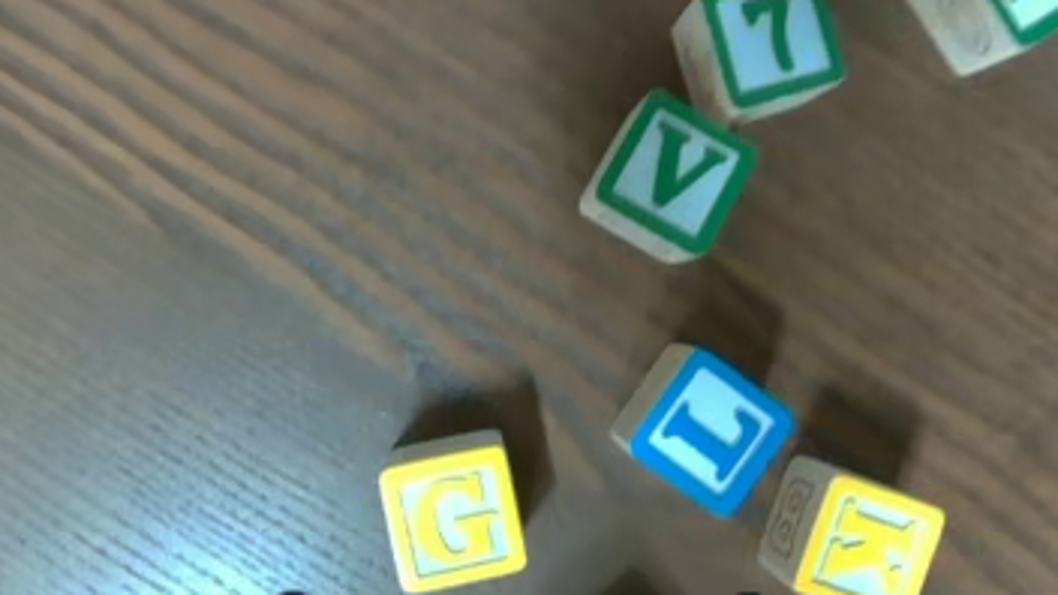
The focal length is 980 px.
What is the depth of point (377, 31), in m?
0.256
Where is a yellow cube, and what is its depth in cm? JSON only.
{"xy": [452, 512], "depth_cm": 22.7}
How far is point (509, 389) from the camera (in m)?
0.258
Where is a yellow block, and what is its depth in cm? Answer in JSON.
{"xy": [879, 527], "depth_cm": 23.2}
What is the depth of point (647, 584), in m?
0.260
